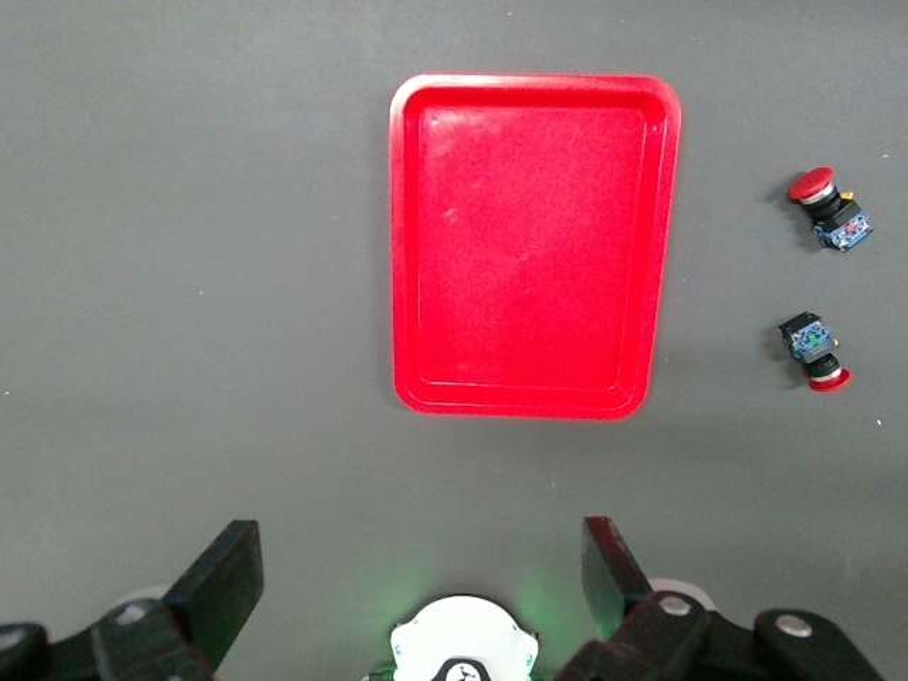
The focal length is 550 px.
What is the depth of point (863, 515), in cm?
62.4
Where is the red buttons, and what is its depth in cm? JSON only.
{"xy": [815, 351], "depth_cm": 54.3}
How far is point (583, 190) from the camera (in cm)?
54.0
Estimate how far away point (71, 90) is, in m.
0.538
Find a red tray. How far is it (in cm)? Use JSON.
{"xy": [531, 241], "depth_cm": 55.7}
